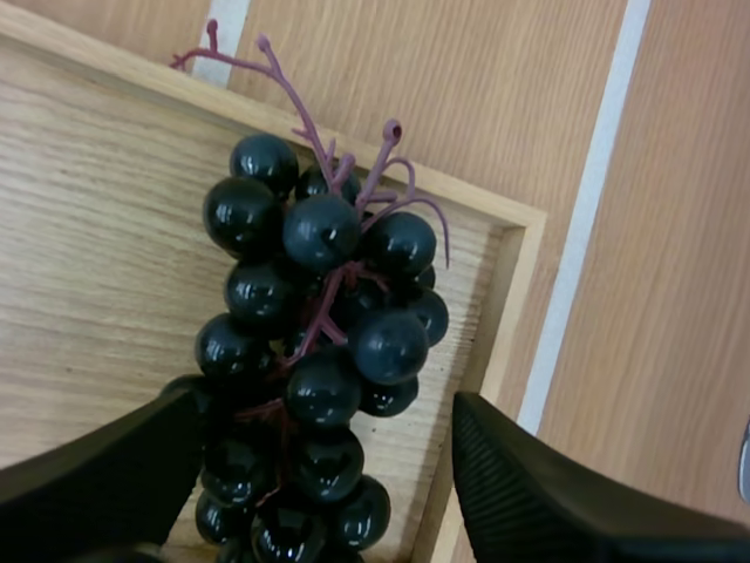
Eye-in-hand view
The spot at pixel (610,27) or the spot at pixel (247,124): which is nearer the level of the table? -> the spot at pixel (610,27)
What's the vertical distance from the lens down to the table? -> 17.3 centimeters
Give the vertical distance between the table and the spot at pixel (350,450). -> 5.4 centimeters
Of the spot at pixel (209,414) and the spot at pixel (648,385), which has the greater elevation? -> the spot at pixel (209,414)
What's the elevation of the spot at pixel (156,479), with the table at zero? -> 7.2 centimeters
